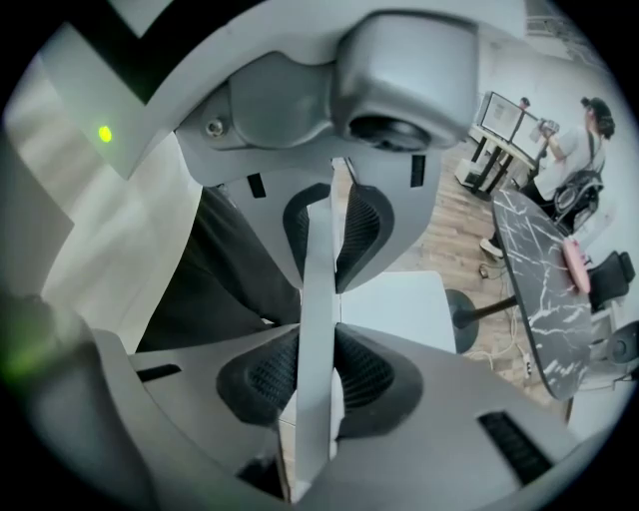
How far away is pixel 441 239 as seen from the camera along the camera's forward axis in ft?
3.518

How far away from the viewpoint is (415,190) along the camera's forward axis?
0.066 m

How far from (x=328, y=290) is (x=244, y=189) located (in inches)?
2.85

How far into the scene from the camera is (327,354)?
69 mm

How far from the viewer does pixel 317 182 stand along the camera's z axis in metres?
0.068

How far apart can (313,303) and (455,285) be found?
1.270 metres

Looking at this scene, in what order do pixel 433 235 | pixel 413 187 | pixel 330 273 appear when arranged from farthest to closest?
1. pixel 433 235
2. pixel 330 273
3. pixel 413 187

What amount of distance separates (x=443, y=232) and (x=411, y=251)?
1.431 ft

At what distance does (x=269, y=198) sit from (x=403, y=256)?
44.40 inches

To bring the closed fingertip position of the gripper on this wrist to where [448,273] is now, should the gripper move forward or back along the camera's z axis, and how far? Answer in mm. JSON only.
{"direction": "forward", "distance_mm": 812}

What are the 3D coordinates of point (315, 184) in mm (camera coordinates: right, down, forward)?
(-3, -33, 68)

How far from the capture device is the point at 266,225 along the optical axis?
86 mm

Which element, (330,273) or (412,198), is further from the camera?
(330,273)

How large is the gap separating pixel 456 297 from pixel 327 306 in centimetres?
120.6

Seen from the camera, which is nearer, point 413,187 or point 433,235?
point 413,187

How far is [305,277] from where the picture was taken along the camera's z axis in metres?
0.090

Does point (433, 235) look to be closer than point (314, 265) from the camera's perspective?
No

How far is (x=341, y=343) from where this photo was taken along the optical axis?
0.076 metres

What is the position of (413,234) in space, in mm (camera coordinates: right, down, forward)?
(57, -12, 84)

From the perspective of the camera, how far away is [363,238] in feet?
0.323

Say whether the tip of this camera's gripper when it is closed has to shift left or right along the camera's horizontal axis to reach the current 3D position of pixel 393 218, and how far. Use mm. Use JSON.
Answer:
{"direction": "right", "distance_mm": 47}

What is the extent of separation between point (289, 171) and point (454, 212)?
6.023 feet

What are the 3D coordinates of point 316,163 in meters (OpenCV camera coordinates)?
(-0.002, -0.039, 0.060)

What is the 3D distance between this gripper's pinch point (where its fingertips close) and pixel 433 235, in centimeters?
138.6

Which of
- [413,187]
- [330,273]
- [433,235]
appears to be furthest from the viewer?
[433,235]

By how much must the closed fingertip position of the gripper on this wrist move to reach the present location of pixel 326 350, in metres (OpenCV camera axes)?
(0.010, -0.003, -0.036)

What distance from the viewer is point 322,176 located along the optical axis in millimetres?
66
